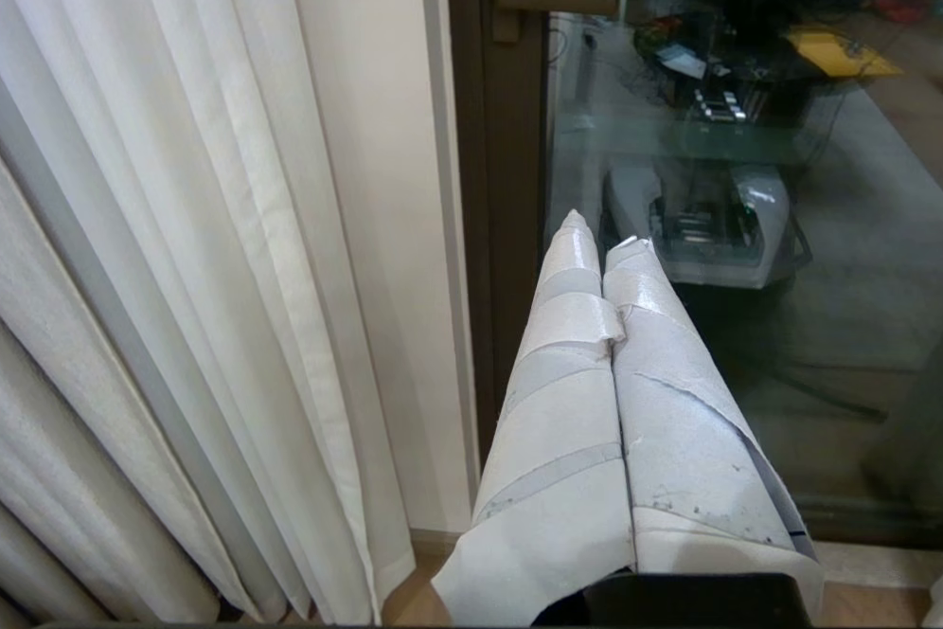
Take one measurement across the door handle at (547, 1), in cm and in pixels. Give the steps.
Physical size ≈ 11.8 cm
Edge pixels: (493, 1), (618, 1)
Size in the image = 618 - 493 = 125 px
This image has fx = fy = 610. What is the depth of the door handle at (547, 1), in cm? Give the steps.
Distance = focal length · physical size / size in the image = 610 · 11.8 / 125 = 57.6 cm
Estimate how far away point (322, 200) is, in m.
0.625
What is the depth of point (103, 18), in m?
0.408
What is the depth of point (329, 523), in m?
0.860
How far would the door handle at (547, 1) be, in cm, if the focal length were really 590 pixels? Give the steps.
Distance = focal length · physical size / size in the image = 590 · 11.8 / 125 = 55.7 cm
